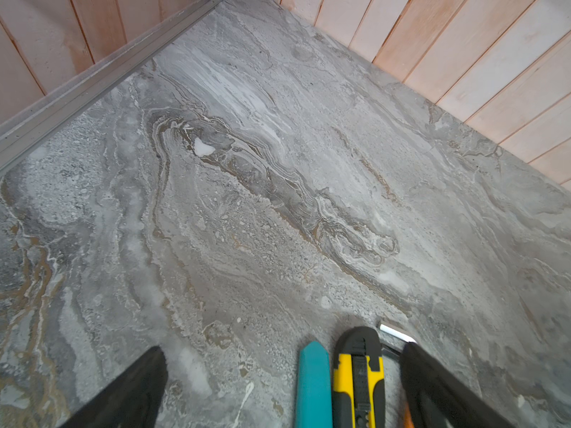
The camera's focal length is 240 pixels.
Operator: What's the depth of the spot at <91, 331> in this frame?
(1) 15.6 cm
(2) 24.9 cm
(3) 39.7 cm
Robot: 1
Operator: What's the depth of the spot at <104, 176> in this frame?
(1) 20.1 cm
(2) 32.1 cm
Robot: 1
Operator: What's the depth of the spot at <488, 50> in this frame?
(1) 74.9 cm
(2) 148.1 cm
(3) 37.9 cm
(4) 19.2 cm
Robot: 3
Operator: What's the depth of the spot at <520, 346> in this frame?
(1) 26.1 cm
(2) 14.7 cm
Robot: 1
